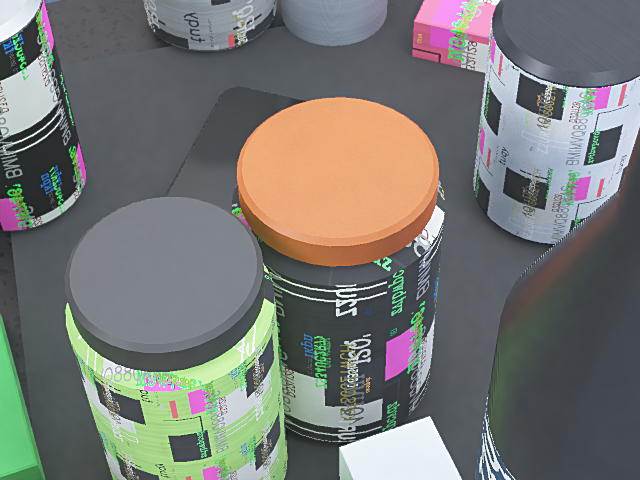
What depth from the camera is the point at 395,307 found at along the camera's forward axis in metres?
0.447

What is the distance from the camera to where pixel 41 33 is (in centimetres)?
52.6

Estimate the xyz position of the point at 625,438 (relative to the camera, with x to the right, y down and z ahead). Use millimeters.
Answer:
(74, 48, 295)

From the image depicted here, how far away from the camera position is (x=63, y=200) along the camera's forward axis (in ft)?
1.938

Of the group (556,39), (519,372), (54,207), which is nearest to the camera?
(519,372)

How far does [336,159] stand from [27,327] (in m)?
0.196

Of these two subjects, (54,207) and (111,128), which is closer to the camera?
(54,207)

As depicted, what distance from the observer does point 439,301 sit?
22.16 inches

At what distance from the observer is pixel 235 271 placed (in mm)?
404

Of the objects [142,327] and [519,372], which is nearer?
[519,372]

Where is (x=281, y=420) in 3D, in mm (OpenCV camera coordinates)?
(-15, 69, 469)

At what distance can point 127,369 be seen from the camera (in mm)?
399

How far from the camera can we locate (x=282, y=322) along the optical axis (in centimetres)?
45.5

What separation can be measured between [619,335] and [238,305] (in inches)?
5.74

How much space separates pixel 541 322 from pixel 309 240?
12.8 cm

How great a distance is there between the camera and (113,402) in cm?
41.3

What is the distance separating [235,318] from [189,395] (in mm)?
31
